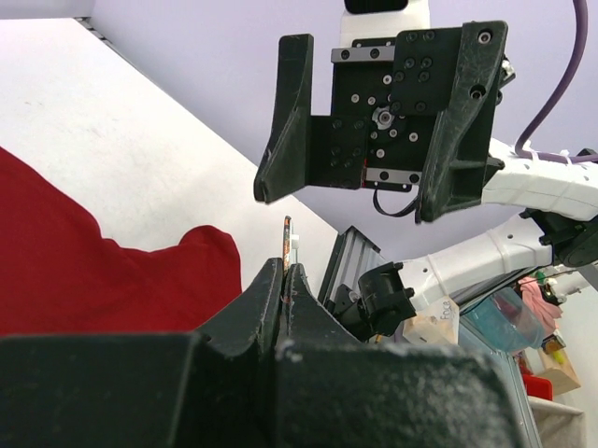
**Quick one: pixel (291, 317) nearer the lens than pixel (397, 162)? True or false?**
true

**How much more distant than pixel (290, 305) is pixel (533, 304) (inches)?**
Around 47.3 inches, I think.

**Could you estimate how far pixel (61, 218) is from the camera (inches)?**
Looks like 17.2 inches.

